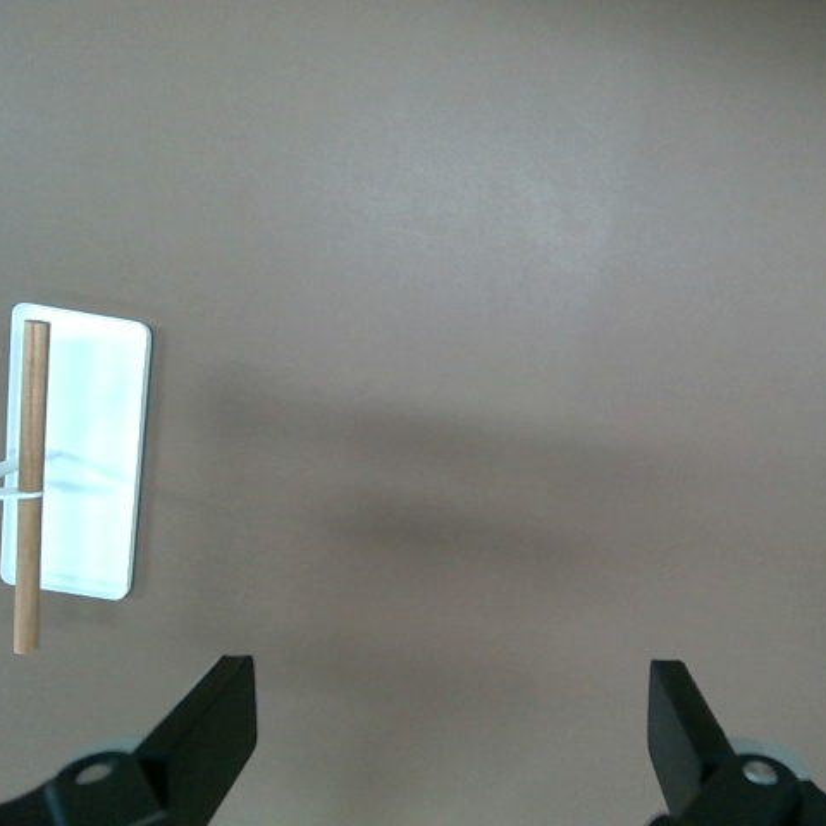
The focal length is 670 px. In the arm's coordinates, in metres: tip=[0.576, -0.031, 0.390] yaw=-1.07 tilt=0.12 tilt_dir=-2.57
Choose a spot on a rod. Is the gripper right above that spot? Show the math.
Rod: at (31, 487)
Going straight down, the gripper lands at: (480, 399)
Error right in the picture ≈ -0.304 m
Error up in the picture ≈ -0.037 m
Picture right, in the arm's axes = (cos(yaw), sin(yaw)) = (cos(-1.07), sin(-1.07)) = (0.480, -0.877)
Picture up, in the arm's axes = (-sin(yaw), cos(yaw)) = (0.877, 0.480)
Move = error right · picture right + error up · picture up = -0.304 · (0.480, -0.877) + (-0.037) · (0.877, 0.480) = (-0.178, 0.249) m
New position = tip + move = (0.576, -0.031) + (-0.178, 0.249) = (0.398, 0.218) m
Length of the move = √((-0.178)² + 0.249²) = 0.306 m
Lined up (within 0.02 m)? 0.306 ≥ 0.02, so no
